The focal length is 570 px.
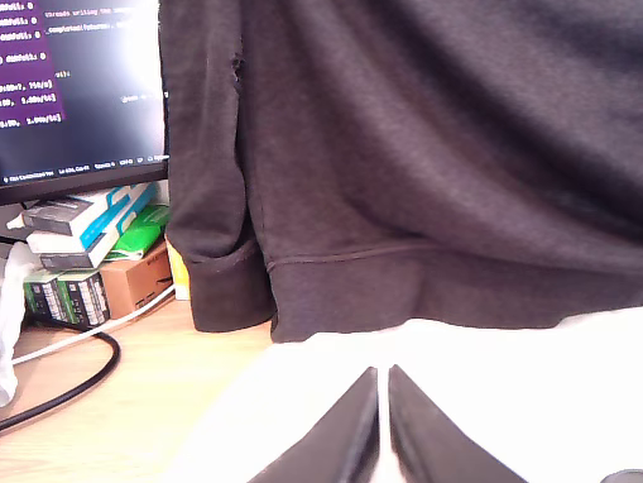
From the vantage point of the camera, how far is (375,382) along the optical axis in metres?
0.120

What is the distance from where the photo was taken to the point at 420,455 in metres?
0.089

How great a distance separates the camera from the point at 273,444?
366mm

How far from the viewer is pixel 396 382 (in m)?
0.120
